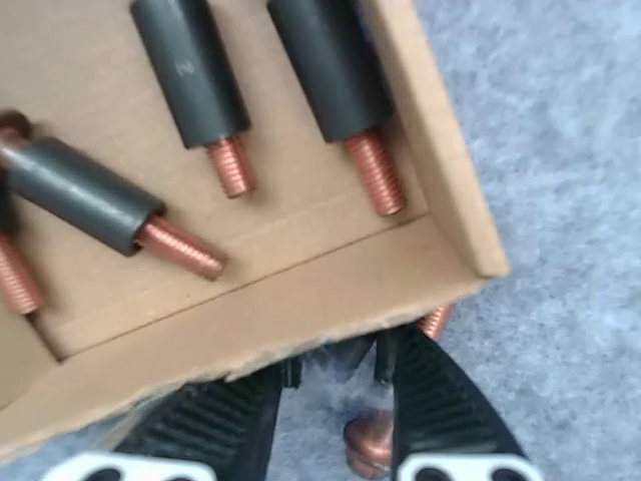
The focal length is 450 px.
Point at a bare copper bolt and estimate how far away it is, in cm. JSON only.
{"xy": [366, 147], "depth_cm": 10.3}
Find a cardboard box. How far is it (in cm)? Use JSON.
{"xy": [324, 271], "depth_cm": 11.0}
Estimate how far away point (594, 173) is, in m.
0.105
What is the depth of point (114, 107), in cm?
10.8
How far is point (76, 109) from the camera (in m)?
0.109
